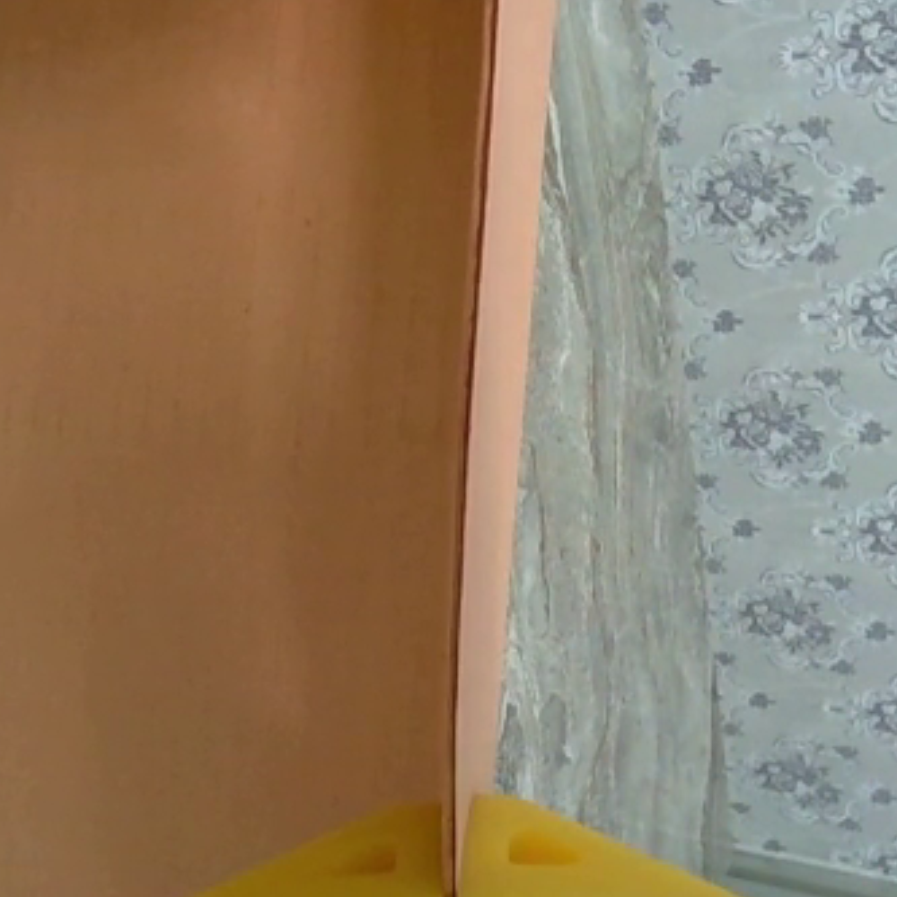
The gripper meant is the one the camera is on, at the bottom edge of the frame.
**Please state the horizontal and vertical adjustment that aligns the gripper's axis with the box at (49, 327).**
50 millimetres left and 30 millimetres up

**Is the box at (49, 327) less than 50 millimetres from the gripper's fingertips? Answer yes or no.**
no

